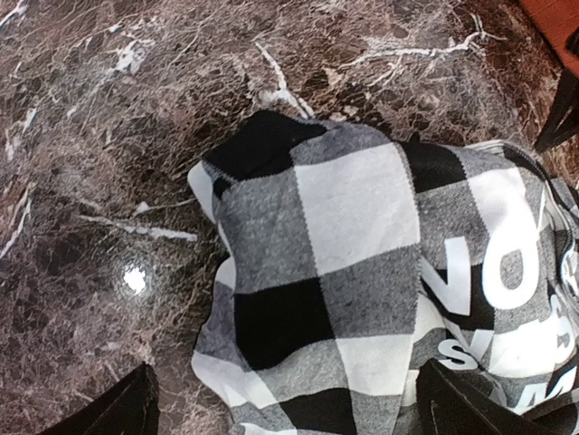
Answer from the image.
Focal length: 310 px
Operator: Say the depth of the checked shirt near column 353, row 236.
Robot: Somewhere near 10.4 cm.
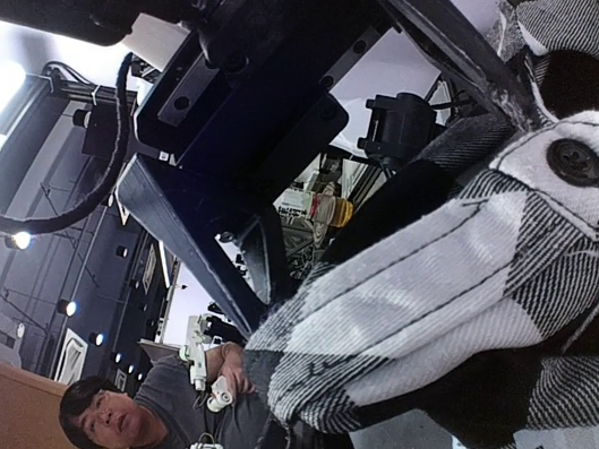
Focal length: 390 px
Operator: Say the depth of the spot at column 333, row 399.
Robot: Somewhere near 6.4 cm.
